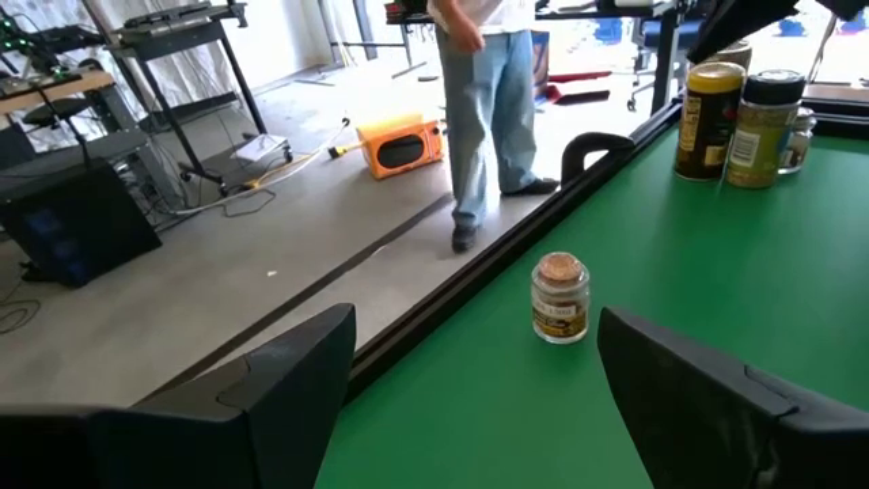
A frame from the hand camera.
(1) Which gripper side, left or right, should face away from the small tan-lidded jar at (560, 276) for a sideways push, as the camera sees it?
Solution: Left
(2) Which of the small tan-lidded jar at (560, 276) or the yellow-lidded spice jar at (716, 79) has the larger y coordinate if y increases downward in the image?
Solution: The small tan-lidded jar
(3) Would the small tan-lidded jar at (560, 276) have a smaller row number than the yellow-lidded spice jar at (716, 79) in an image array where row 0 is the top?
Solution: No
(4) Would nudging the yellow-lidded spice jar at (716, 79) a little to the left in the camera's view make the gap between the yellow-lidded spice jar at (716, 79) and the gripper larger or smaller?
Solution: Smaller
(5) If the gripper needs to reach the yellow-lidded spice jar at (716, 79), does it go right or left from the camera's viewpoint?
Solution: Right
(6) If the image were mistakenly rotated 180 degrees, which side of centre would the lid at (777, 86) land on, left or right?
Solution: Left
